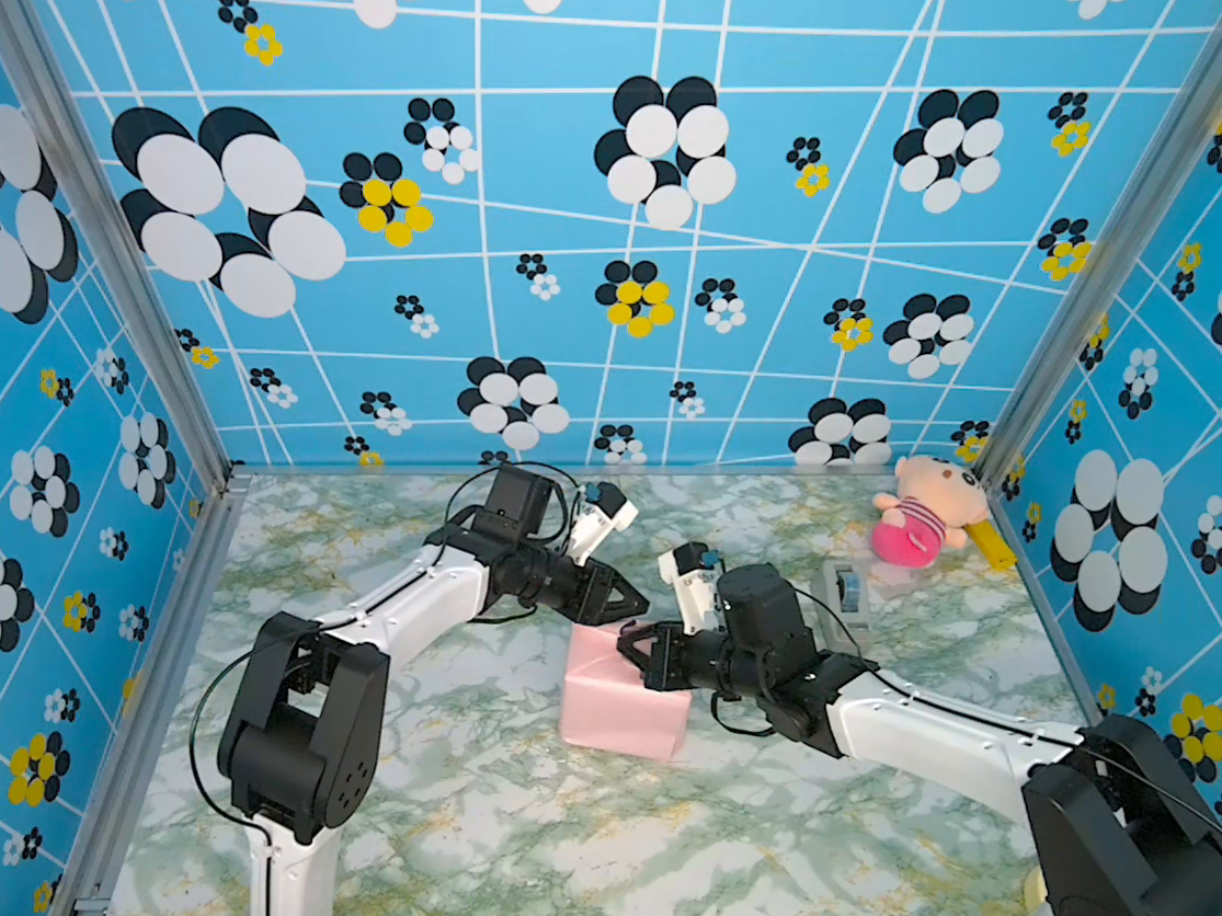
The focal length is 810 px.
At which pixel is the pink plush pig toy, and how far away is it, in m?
(934, 504), 1.095 m
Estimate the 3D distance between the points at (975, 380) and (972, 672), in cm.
41.8
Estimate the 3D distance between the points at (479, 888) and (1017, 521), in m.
0.936
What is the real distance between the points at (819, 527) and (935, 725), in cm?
62.9
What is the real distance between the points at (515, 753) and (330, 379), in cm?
59.2
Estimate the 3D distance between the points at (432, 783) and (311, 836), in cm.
37.9
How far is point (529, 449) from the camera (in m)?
1.251
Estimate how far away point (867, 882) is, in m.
0.850
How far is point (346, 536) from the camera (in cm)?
114.6
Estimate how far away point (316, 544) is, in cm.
114.3
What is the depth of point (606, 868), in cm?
86.2
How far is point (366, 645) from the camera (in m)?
0.555
